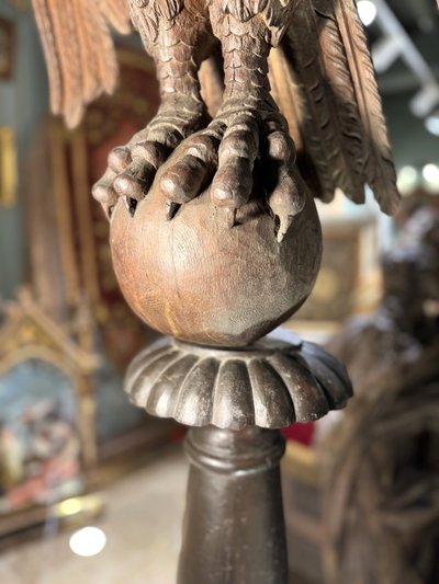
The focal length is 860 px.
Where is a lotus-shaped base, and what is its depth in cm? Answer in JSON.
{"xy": [237, 382], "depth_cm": 75.2}
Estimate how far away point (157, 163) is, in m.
0.729
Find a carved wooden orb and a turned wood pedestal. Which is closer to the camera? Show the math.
Carved wooden orb: pixel (212, 266), depth: about 70.7 cm
Turned wood pedestal: pixel (235, 444), depth: about 82.5 cm
Compare the depths: 70.7 < 82.5
Answer: carved wooden orb
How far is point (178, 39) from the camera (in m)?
0.766
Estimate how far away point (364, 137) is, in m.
0.853
